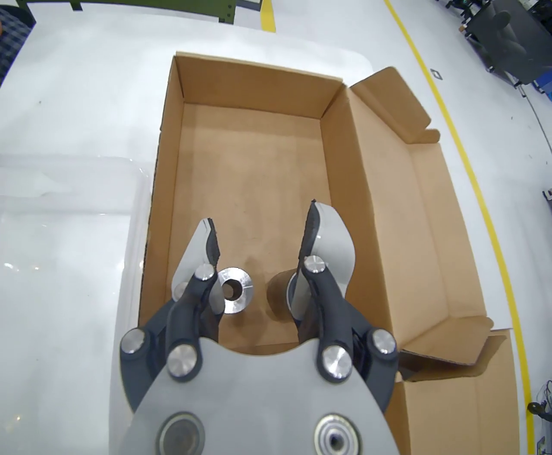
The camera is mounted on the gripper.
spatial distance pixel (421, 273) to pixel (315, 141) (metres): 0.226
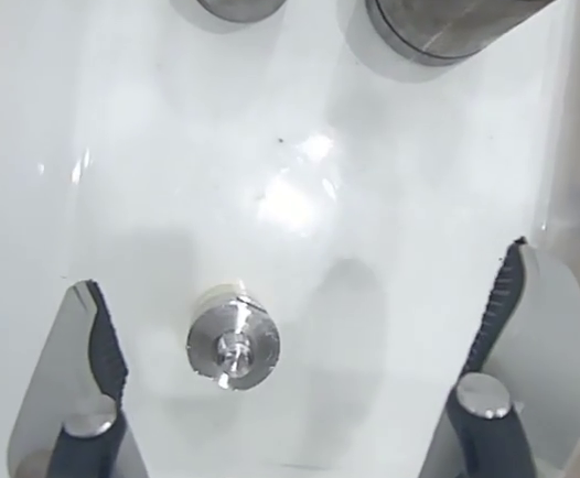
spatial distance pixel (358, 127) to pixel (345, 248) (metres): 0.044
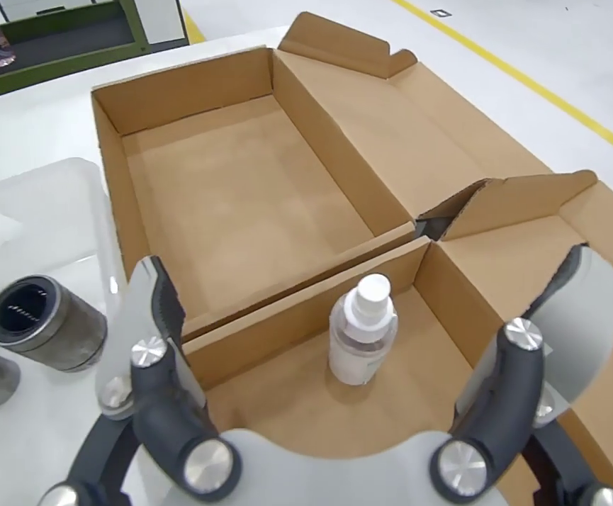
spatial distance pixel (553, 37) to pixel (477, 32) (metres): 0.567
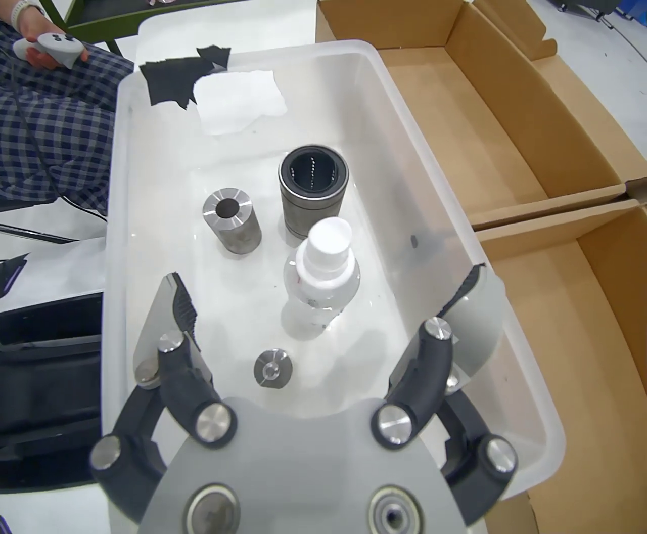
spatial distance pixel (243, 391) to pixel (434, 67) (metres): 0.463
